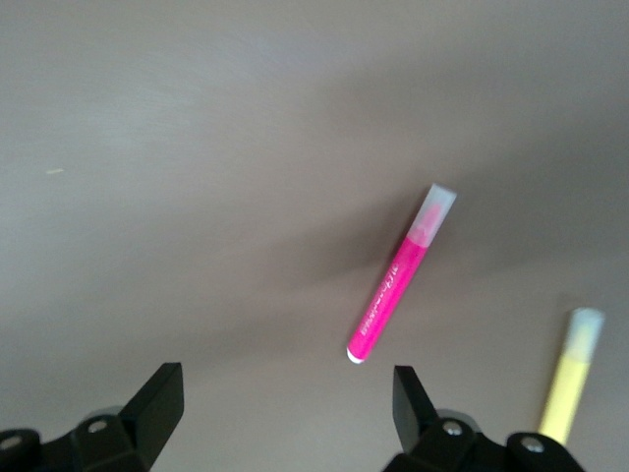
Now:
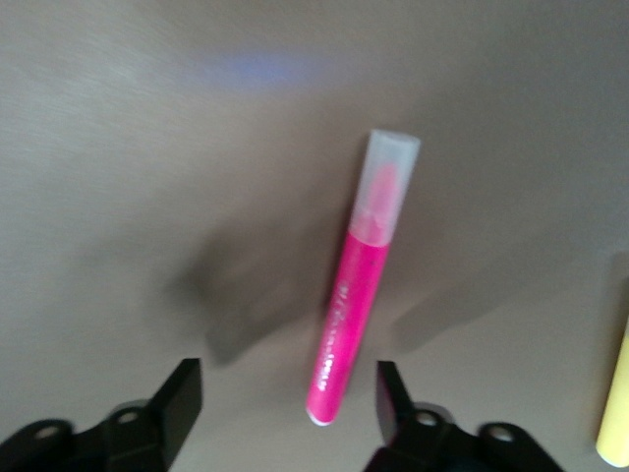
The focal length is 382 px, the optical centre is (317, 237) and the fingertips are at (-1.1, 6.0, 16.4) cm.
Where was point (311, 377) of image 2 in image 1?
[358, 324]
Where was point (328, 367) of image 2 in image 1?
[371, 319]
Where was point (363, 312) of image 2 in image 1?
[403, 284]
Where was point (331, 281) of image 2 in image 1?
[389, 262]
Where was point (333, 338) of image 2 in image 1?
[380, 300]
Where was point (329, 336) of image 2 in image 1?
[378, 298]
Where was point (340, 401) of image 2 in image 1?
[372, 347]
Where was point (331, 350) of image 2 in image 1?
[377, 308]
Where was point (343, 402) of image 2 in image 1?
[374, 348]
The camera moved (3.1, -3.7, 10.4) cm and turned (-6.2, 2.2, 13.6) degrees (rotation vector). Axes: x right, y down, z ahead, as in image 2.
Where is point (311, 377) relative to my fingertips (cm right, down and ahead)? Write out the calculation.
In image 1: (358, 324)
Lens distortion: small
Corrected for the turn = (358, 324) rotated by (6.2, -2.2, -13.6) degrees = (357, 271)
Shift in y = 271 - 377 = -106 px
Pixels from centre = 271 - 237 = 34 px
Depth = (focal length × move down - pixels from centre × move ahead) / shift = (382 × (-3.7) - 34 × 10.4) / (-106) = (-1413.4 - 353.6) / (-106) = -1767 / (-106) = 16.7 cm
Right of the camera = (x - centre x) × depth / focal length = (311 - 317) × 16.7 / 382 = -0.3 cm
Down from the camera = (y - centre y) × depth / focal length = (377 - 237) × 16.7 / 382 = 6.1 cm
Offset = (right, down, depth) - fingertips = (-0.3, 6.1, 16.7) - (-1.1, 6.0, 16.4) = (0.8, 0.1, 0.3) cm
Between the fingers? yes
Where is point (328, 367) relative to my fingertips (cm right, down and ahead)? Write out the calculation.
In image 1: (371, 319)
Lens distortion: small
Corrected for the turn = (371, 319) rotated by (6.2, -2.2, -13.6) degrees = (368, 264)
Shift in y = 264 - 367 = -103 px
Pixels from centre = 264 - 237 = 27 px
Depth = (focal length × move down - pixels from centre × move ahead) / shift = (382 × (-3.7) - 27 × 10.4) / (-103) = (-1413.4 - 280.8) / (-103) = -1694.2 / (-103) = 16.4 cm
Right of the camera = (x - centre x) × depth / focal length = (328 - 317) × 16.4 / 382 = 0.5 cm
Down from the camera = (y - centre y) × depth / focal length = (367 - 237) × 16.4 / 382 = 5.6 cm
Offset = (right, down, depth) - fingertips = (0.5, 5.6, 16.4) - (-1.1, 6.0, 16.4) = (1.6, -0.4, 0.0) cm
Between the fingers? yes
